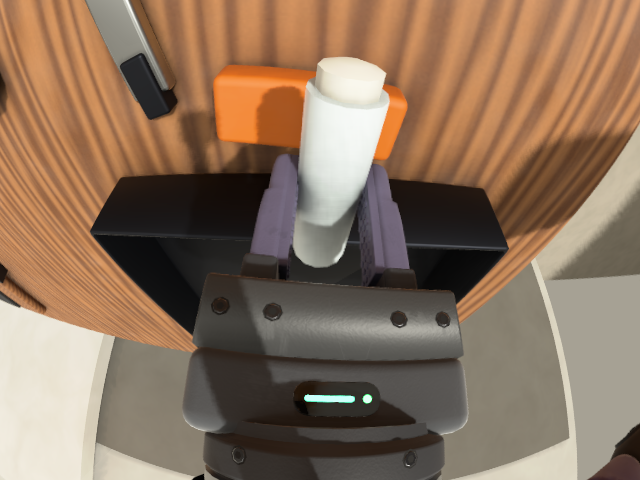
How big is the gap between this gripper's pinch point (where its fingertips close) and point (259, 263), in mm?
62

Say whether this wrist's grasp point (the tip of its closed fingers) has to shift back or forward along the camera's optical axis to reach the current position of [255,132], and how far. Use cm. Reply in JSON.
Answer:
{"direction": "forward", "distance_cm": 4.5}

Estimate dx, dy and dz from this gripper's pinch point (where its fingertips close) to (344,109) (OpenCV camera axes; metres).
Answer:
(0.003, -0.007, -0.050)

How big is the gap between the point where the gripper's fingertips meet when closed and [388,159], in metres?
0.112

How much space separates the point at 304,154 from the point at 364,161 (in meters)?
0.021

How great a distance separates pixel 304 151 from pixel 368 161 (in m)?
0.023

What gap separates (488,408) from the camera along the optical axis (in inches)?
44.05

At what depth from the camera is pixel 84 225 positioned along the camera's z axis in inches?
11.85

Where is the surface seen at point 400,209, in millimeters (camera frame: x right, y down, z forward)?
(62, -24, 215)

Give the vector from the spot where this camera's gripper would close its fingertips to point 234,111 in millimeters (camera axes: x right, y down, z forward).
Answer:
(-57, -48, 32)

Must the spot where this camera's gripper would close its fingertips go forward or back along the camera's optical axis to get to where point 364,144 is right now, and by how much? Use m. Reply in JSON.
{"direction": "back", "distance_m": 0.038}

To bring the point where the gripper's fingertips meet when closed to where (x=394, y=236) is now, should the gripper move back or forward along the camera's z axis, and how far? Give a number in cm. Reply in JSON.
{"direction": "back", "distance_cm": 3.0}

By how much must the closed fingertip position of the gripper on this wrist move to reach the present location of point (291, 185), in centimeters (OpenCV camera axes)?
(-1.5, 1.0, -2.0)

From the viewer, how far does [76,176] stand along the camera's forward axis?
0.229 meters

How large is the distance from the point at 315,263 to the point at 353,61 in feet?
0.320

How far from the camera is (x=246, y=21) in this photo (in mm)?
133

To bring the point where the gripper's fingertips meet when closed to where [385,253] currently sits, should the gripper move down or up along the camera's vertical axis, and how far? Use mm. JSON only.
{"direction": "down", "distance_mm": 35}

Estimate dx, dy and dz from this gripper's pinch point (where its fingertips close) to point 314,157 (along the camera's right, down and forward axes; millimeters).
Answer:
(-6, 2, -31)

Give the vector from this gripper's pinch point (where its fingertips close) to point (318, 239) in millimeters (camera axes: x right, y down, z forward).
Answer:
(-5, 30, 3)

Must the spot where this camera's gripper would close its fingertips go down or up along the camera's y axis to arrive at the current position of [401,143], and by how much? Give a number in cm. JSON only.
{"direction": "up", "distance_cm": 4.4}
